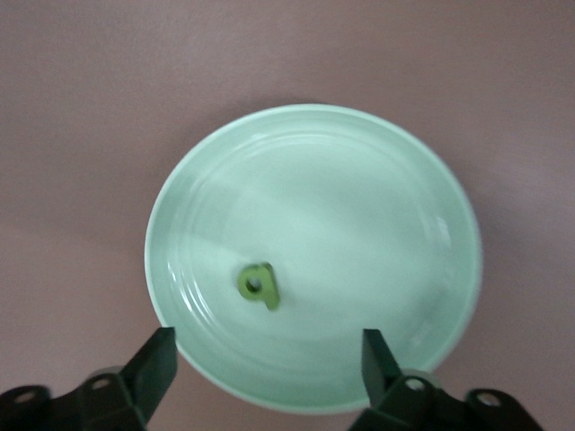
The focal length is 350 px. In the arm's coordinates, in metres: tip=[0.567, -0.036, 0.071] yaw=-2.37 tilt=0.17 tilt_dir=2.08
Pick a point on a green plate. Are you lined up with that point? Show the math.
Green plate: at (324, 193)
Spot straight below the gripper: (279, 286)
Gap right in the picture ~ 0.030 m
Gap up in the picture ~ 0.062 m
Picture right, in the arm's axes = (cos(yaw), sin(yaw)) = (cos(-2.37), sin(-2.37)) = (-0.717, -0.697)
Picture up, in the arm's axes = (-sin(yaw), cos(yaw)) = (0.697, -0.717)
Move = gap right * picture right + gap up * picture up = 0.030 * (-0.717, -0.697) + 0.062 * (0.697, -0.717) = (0.022, -0.065) m
Target = tip + move = (0.567, -0.036) + (0.022, -0.065) = (0.589, -0.101) m
Length of the move = sqrt(0.022**2 + (-0.065)**2) = 0.069 m
Lined up (within 0.02 m)? 0.069 >= 0.02, so no
